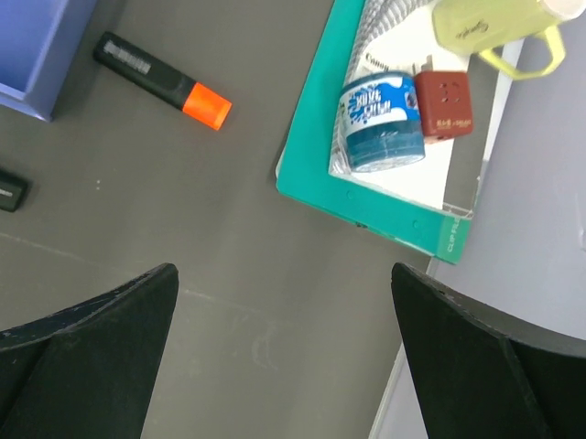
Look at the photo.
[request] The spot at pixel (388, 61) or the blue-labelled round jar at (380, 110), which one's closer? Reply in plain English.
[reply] Measured from the camera, the closer of the blue-labelled round jar at (380, 110) and the spot at pixel (388, 61) is the blue-labelled round jar at (380, 110).
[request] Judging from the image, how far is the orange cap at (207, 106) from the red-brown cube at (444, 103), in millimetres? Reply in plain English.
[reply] The segment joining the orange cap at (207, 106) and the red-brown cube at (444, 103) has a length of 205 mm.
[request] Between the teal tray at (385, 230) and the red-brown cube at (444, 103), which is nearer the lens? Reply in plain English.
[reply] Out of the red-brown cube at (444, 103) and the teal tray at (385, 230), closest to the camera is the red-brown cube.
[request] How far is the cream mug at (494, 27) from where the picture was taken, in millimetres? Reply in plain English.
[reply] Relative to the camera, the cream mug at (494, 27) sits at a depth of 319 mm.
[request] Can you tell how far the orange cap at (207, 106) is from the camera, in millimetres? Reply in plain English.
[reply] The z-distance from the camera to the orange cap at (207, 106) is 290 mm.
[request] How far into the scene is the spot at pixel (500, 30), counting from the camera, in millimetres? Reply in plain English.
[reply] The distance from the camera to the spot at pixel (500, 30) is 319 mm.
